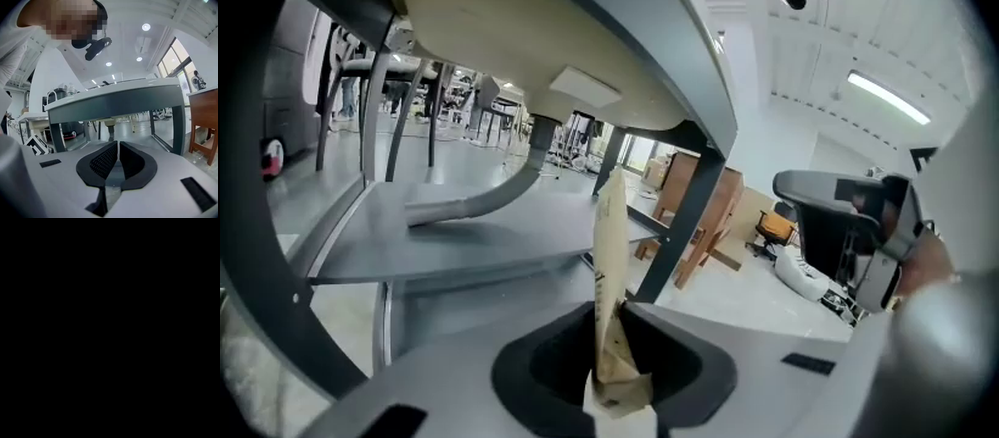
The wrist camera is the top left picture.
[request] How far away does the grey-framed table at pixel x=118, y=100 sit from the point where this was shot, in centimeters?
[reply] 20.6 centimeters.
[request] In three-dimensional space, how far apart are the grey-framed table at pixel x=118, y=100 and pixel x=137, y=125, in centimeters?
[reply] About 140.1 centimeters apart.
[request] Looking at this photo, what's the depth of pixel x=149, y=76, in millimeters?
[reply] That's 286 millimeters.
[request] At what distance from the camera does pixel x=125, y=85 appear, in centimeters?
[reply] About 19.9 centimeters.
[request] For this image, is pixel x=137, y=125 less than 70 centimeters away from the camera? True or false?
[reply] False.
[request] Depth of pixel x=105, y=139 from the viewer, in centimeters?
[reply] Maybe 94.1 centimeters.
